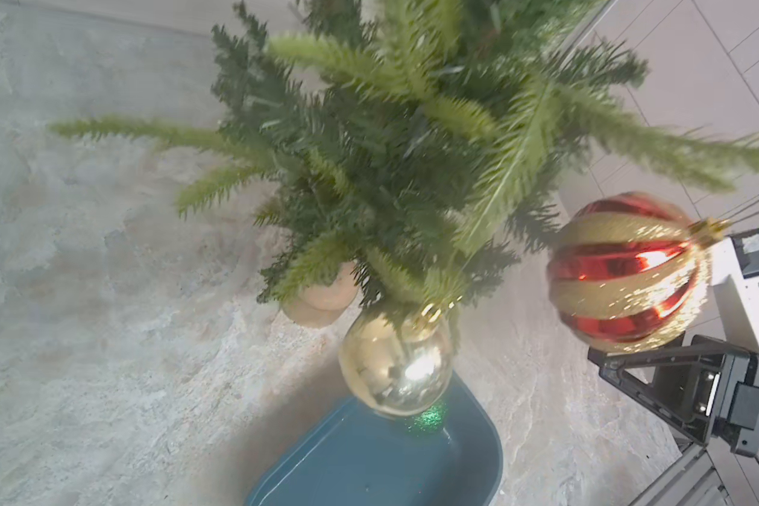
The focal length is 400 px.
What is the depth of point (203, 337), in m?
0.375
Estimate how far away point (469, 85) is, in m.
0.183
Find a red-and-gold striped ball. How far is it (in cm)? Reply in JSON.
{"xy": [630, 254], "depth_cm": 17.4}
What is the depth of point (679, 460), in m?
0.661
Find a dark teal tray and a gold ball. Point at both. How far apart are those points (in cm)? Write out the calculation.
Dark teal tray: pixel (380, 496), depth ≈ 40.1 cm
Gold ball: pixel (392, 360), depth ≈ 18.8 cm
Offset in the image plane ≈ 16.1 cm
Depth offset = 40.1 - 18.8 = 21.3 cm
Total distance = sqrt(offset in the image plane^2 + depth offset^2) = sqrt(16.1^2 + 21.3^2) = 26.7 cm
